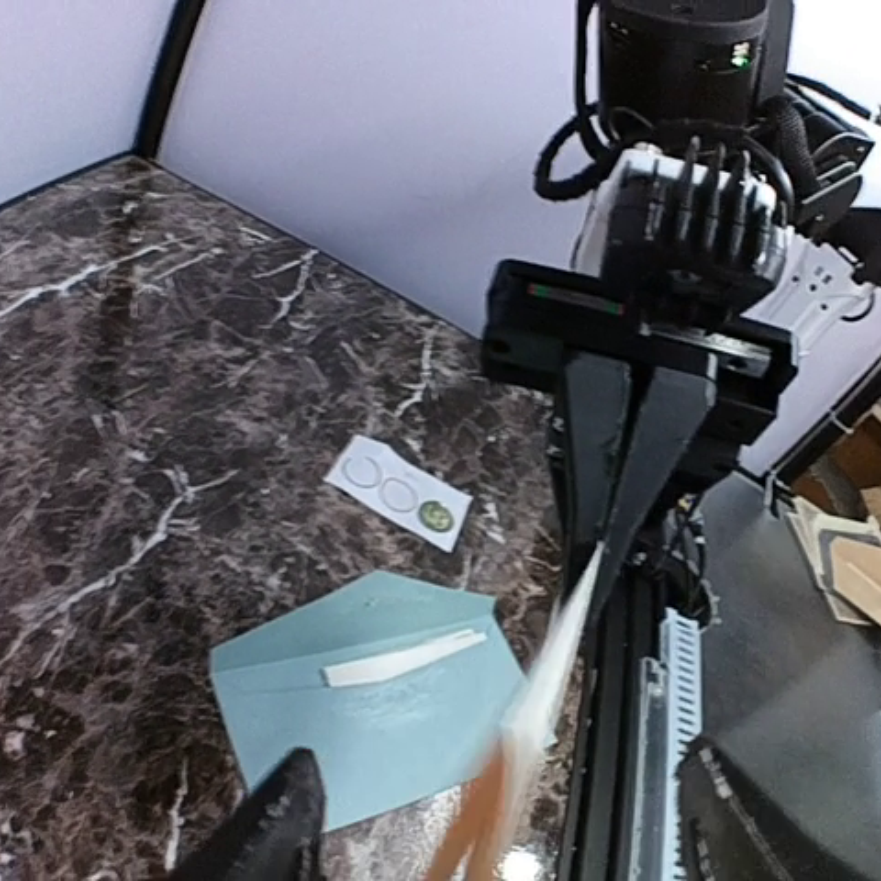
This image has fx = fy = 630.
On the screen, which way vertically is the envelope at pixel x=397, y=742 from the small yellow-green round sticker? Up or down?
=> down
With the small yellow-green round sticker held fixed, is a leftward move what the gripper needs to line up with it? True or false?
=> True
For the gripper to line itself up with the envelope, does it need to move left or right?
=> left
